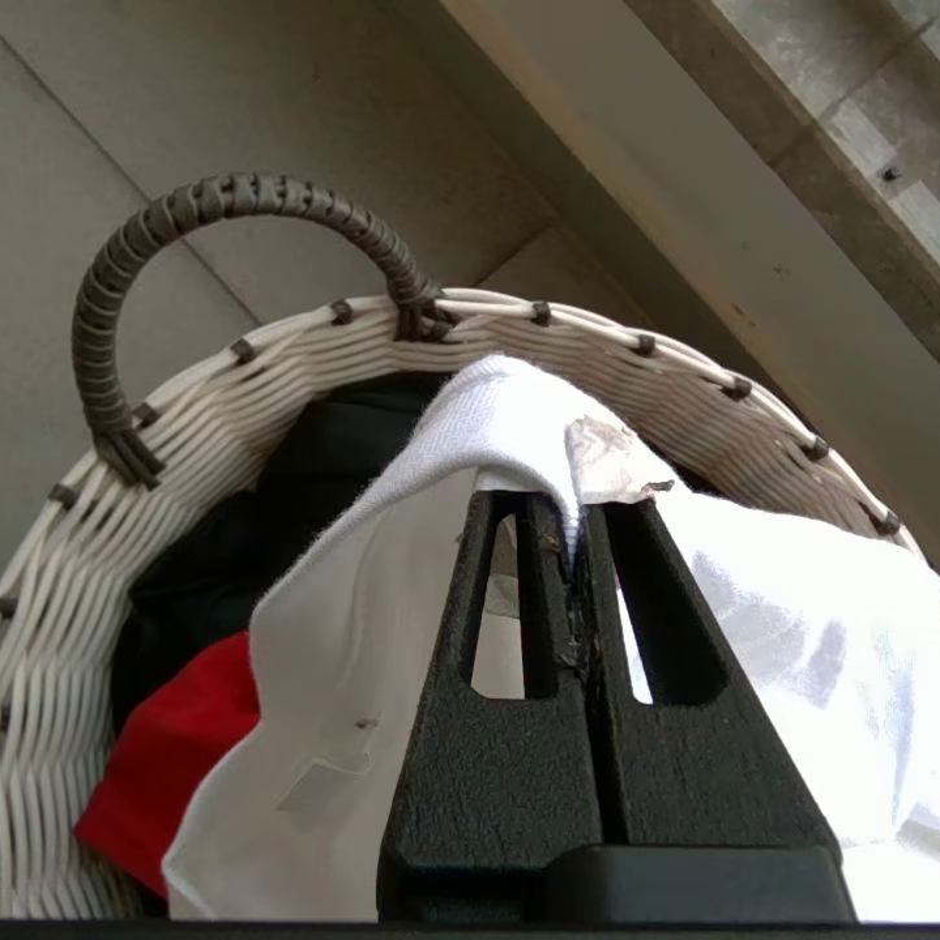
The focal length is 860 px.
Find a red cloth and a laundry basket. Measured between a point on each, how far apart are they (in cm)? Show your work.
Red cloth: at (192, 720), depth ≈ 28.8 cm
Laundry basket: at (186, 445), depth ≈ 31.6 cm
Difference across the image ≈ 9.4 cm
Depth difference = 31.6 − 28.8 = 2.8 cm
Total distance = √(difference across the image² + depth difference²) = √(9.4² + 2.8²) = 9.8 cm
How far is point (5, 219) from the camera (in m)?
0.616
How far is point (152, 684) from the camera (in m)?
0.331
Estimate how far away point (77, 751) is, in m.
0.332
